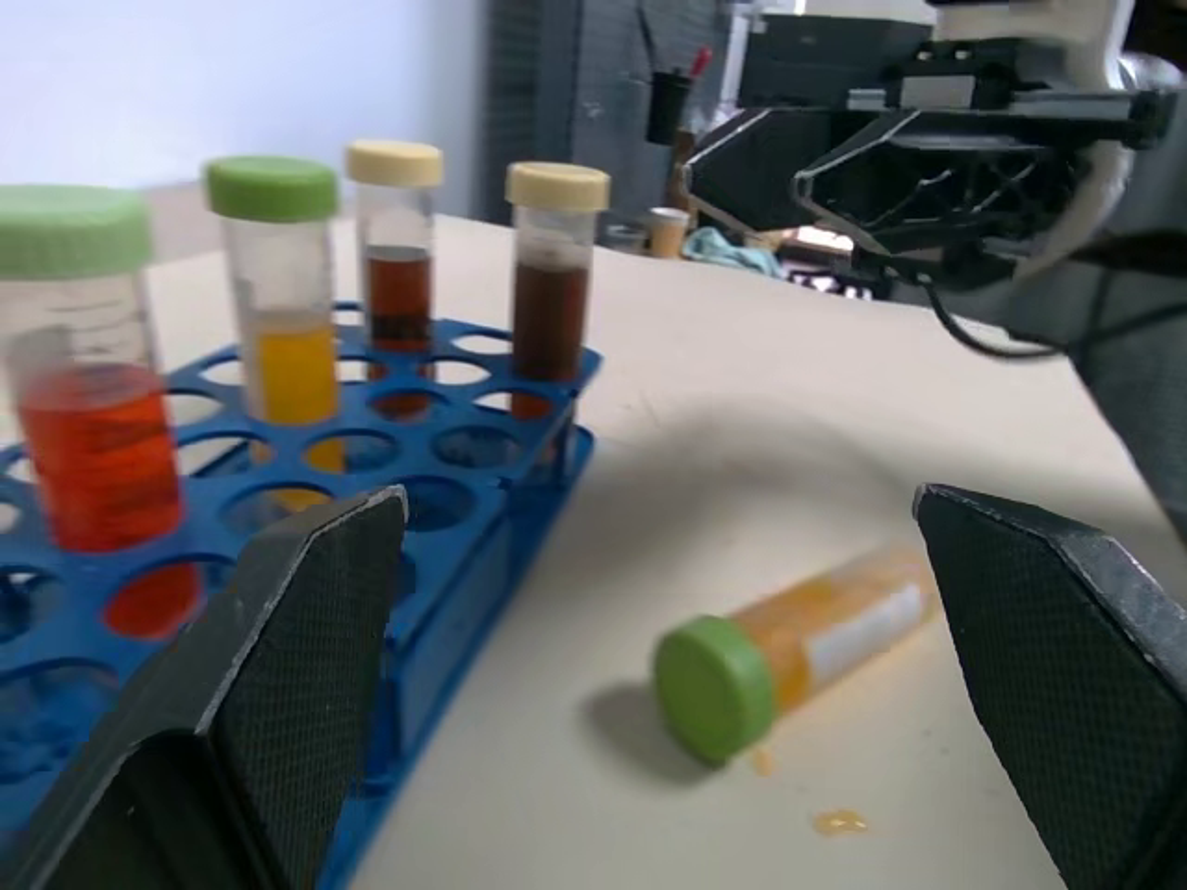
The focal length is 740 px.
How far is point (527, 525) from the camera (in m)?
0.26
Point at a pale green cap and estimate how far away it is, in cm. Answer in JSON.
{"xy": [266, 190], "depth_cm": 19.1}
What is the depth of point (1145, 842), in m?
0.06
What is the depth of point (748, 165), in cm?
16.6
